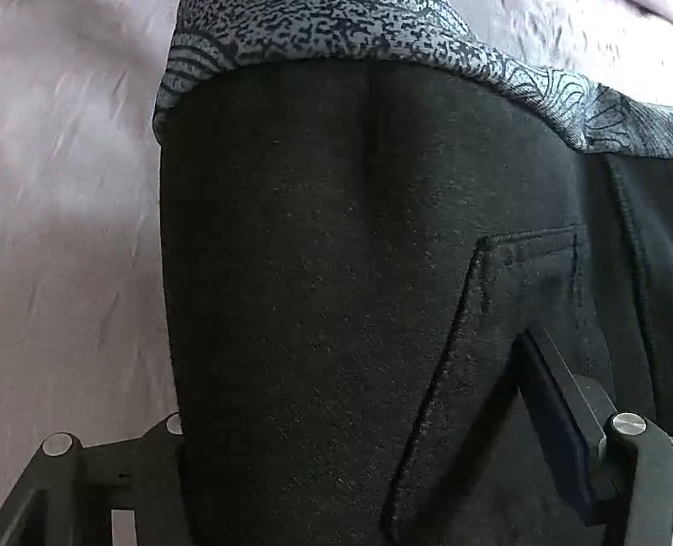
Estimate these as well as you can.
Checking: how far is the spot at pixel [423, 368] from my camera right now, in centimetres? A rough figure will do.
10 cm
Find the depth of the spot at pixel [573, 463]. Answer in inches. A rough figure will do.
3 in
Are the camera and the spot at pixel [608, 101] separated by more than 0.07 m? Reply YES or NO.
YES
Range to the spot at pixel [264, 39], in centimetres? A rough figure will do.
9 cm
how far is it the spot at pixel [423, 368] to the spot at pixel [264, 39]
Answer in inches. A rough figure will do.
3 in
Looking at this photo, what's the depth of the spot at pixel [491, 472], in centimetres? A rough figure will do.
10 cm
